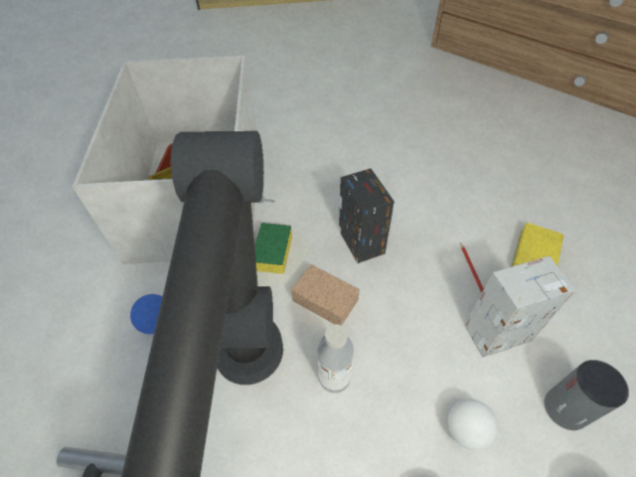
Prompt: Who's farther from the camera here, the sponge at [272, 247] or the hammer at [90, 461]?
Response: sponge

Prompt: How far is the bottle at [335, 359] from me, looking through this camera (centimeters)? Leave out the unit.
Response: 60.9

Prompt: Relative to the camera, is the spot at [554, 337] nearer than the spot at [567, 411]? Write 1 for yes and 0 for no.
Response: 0

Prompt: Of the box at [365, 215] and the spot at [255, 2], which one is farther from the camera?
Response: spot at [255, 2]

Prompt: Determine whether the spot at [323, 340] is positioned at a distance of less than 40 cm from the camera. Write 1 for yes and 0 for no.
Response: 0

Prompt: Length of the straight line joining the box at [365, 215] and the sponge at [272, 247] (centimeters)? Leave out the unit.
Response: 20.4

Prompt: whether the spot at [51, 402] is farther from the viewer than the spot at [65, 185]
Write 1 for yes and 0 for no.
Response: 0

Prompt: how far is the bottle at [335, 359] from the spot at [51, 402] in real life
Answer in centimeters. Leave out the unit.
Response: 47.9

